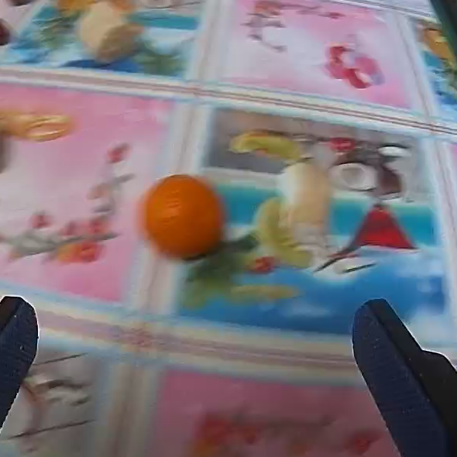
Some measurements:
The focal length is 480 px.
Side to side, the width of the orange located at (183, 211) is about 3.3cm.
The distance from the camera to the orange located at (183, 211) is 18.8cm.
